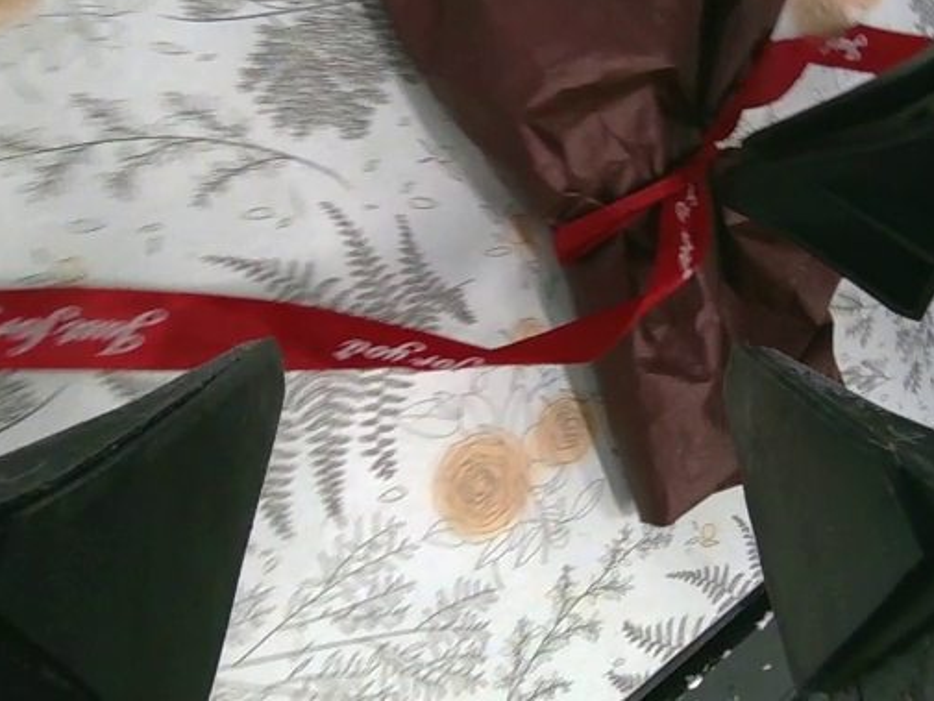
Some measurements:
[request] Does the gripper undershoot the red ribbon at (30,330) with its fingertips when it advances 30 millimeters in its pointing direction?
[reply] Yes.
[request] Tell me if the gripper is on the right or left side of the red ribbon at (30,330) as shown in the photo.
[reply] Right.
